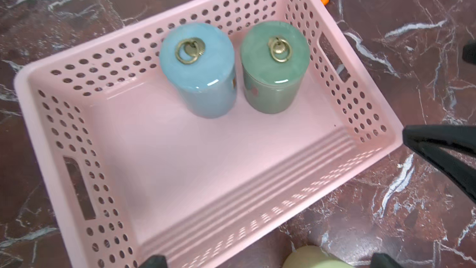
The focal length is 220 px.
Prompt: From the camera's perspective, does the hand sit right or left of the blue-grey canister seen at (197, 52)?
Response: Right.

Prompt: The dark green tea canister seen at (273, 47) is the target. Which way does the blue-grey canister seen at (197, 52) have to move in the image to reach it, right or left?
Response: Right.

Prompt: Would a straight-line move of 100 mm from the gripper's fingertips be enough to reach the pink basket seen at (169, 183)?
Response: No.

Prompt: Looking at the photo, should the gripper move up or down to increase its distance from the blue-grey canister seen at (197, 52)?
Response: Down.

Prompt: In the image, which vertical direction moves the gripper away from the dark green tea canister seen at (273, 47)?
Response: Down.

